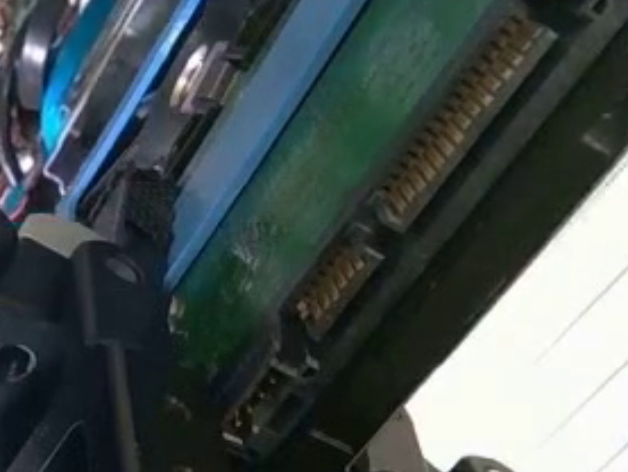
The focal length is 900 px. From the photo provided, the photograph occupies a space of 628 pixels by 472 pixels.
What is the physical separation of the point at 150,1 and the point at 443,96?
0.138 metres

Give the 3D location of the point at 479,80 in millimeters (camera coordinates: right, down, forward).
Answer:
(17, -16, 97)

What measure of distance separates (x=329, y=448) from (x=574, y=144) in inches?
1.73

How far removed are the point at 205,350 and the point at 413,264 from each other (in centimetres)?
3.2

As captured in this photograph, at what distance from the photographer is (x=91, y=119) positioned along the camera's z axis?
23.8 cm

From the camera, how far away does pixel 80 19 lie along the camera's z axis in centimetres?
25.9

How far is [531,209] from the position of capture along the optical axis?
9.7 centimetres

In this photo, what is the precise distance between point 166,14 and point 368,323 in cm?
13.9

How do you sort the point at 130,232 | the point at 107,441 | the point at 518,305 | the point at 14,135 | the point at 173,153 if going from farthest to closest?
the point at 518,305 → the point at 14,135 → the point at 173,153 → the point at 130,232 → the point at 107,441

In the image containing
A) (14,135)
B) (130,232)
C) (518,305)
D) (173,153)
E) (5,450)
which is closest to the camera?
(5,450)

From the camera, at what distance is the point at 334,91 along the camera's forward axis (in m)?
0.120

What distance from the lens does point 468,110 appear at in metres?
0.097

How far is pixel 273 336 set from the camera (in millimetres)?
106

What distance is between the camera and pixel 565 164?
0.312 feet

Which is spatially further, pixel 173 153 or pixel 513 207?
pixel 173 153

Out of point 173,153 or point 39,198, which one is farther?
point 39,198

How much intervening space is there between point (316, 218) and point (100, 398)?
3.7 cm

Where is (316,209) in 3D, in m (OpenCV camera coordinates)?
(0.000, -0.003, 0.110)

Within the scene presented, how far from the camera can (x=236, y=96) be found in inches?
5.69

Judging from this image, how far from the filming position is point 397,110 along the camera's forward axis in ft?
0.346

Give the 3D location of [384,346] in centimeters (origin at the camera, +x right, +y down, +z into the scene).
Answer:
(0.8, 1.2, 10.3)

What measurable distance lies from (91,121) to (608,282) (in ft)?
0.962

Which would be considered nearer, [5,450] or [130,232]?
[5,450]
